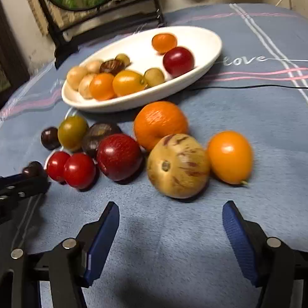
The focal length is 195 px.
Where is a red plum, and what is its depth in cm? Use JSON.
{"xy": [120, 156], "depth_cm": 14.4}
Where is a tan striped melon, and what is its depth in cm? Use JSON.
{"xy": [178, 166], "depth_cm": 12.1}
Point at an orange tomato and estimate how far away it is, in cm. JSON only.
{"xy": [230, 156], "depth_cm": 12.5}
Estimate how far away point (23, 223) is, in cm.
15.7
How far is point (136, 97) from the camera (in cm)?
18.5
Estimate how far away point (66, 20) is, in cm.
88.3
